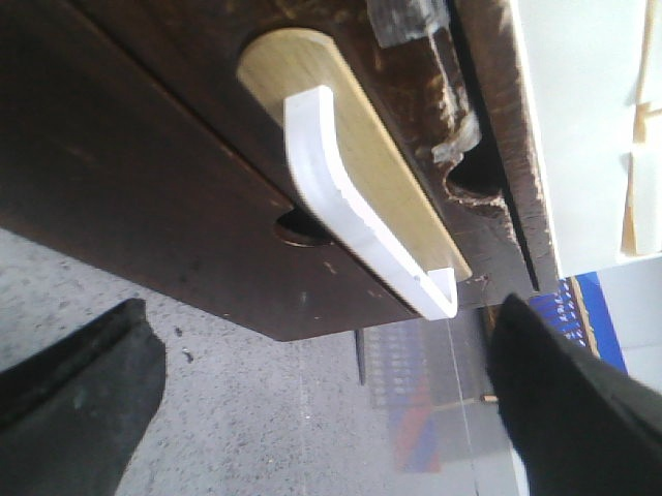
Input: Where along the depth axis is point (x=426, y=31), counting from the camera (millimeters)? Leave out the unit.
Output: 134
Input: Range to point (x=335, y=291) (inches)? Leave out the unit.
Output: 11.8
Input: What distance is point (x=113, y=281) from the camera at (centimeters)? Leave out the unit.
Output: 26.1
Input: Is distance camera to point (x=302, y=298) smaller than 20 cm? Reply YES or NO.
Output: NO
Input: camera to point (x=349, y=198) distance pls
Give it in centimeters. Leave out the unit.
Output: 14.8
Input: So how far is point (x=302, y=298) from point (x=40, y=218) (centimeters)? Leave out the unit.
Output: 14.8
